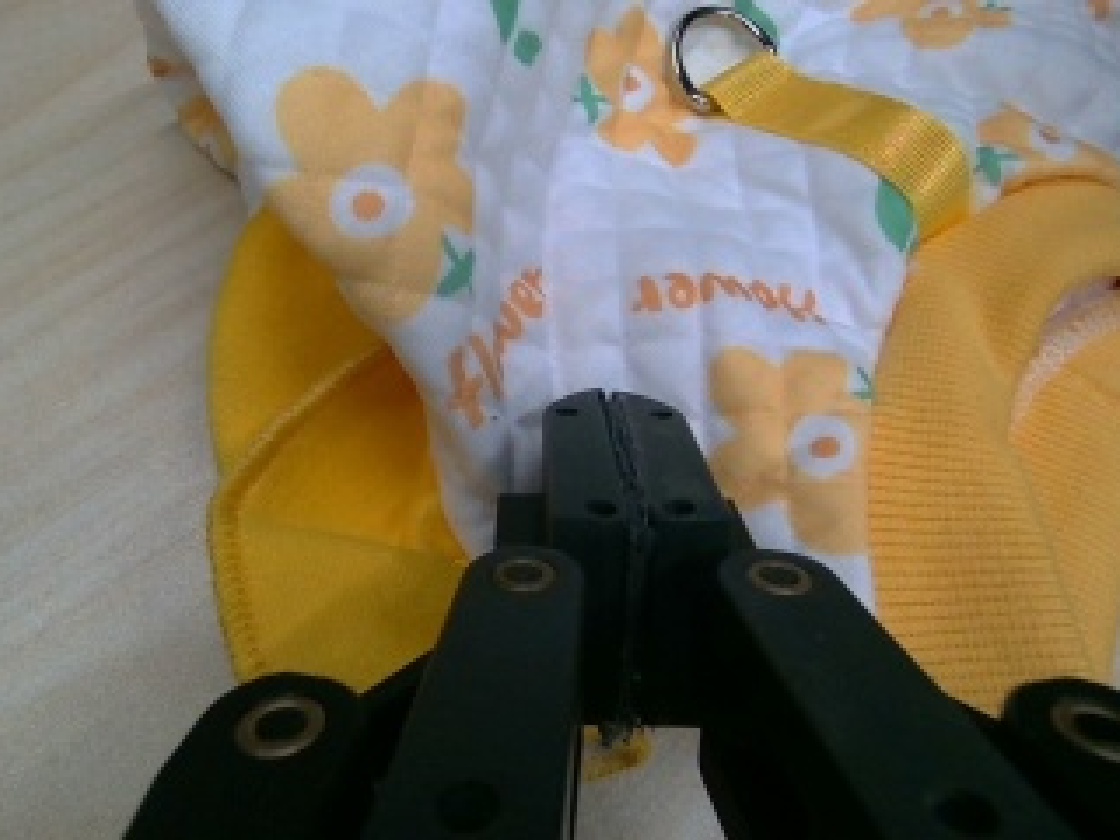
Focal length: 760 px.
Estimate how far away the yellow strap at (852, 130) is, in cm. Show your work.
Physical size ≈ 4.3 cm
Edges: (747, 64), (966, 202)
Size in the image = √((966 - 747)² + (202 - 64)²) = 259 px
Distance = focal length × physical size / size in the image = 760 × 4.3 / 259 = 12.6 cm
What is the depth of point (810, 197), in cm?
10.8
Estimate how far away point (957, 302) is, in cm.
10.3
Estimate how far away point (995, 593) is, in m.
0.09
